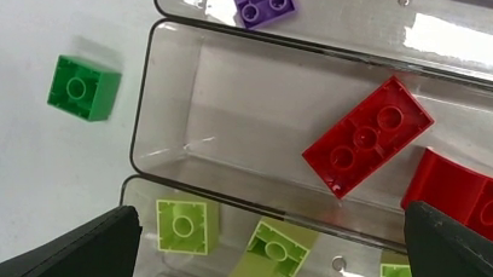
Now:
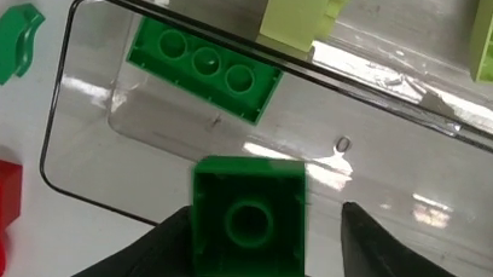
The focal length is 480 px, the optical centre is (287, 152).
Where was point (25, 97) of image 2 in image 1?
out of view
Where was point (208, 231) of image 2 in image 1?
moved
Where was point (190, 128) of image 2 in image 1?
out of view
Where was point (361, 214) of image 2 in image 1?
on the gripper
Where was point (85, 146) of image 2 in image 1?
out of view
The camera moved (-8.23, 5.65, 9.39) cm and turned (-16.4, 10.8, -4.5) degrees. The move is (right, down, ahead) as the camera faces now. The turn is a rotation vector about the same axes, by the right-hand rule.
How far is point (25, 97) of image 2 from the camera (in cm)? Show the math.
Match in image 1: out of view, so can't triangulate
Depth: about 23.0 cm
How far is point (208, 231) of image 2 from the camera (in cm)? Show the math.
Match in image 1: it moved, so can't triangulate
Depth: about 12.5 cm
